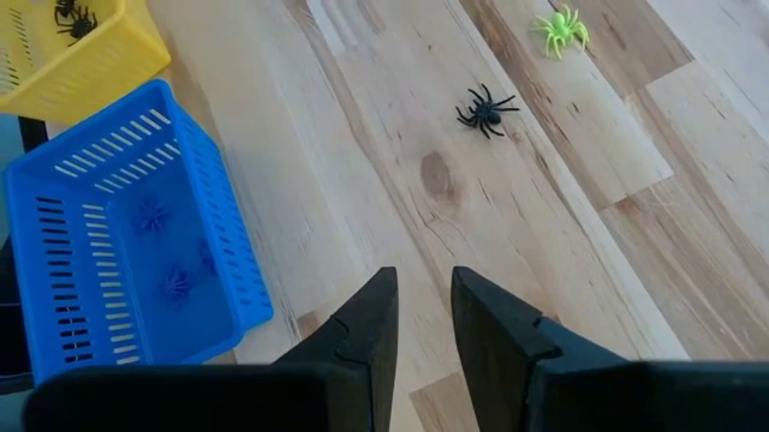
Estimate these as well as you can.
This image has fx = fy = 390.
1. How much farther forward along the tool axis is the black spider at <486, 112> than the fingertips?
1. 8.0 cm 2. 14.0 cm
2.
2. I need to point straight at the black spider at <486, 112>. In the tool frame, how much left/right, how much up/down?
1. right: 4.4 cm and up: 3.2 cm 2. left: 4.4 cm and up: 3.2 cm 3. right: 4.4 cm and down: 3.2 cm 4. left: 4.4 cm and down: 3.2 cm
1.
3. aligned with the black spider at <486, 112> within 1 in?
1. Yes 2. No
2.
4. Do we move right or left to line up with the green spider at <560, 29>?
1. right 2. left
1.
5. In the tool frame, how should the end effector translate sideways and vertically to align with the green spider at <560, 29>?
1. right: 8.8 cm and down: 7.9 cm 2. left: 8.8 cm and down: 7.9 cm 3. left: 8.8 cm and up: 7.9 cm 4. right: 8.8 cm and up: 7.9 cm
4.
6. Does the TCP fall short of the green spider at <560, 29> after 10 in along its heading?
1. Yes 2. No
2.
